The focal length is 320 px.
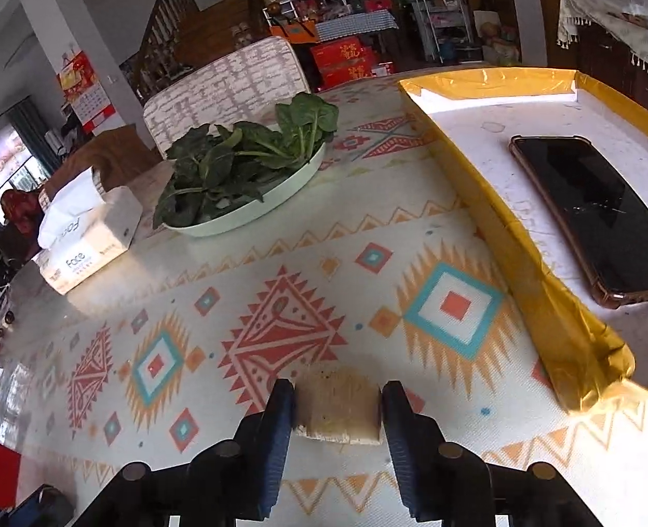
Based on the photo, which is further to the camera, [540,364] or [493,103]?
[493,103]

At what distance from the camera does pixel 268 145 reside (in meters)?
0.235

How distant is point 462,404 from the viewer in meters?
0.111

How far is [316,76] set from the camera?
1.863m

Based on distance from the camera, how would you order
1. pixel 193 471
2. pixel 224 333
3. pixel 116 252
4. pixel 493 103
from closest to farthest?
pixel 193 471 < pixel 224 333 < pixel 493 103 < pixel 116 252

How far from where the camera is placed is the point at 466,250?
16.5cm

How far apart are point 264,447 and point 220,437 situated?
0.258 ft

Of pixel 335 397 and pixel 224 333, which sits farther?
pixel 224 333

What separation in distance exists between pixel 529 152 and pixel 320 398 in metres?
0.216

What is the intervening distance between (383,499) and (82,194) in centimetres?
40.0

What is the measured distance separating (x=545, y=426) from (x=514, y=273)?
68 millimetres

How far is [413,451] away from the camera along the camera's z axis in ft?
0.230

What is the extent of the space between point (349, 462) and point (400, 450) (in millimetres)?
42

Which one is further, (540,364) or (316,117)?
(316,117)

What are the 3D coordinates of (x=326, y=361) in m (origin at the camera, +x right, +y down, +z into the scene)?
(0.001, 0.047, 0.146)

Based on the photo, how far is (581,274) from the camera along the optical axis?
0.124m

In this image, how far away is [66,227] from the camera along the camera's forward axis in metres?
0.297

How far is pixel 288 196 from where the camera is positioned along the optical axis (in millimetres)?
251

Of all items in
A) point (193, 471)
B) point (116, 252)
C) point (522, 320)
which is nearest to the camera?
point (193, 471)

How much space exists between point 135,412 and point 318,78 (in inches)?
84.37

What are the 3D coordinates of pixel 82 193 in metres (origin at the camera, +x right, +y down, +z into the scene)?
(-0.278, -0.092, 0.287)

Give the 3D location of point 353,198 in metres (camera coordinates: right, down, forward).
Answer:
(0.021, -0.047, 0.229)

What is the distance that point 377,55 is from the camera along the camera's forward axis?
2.272m
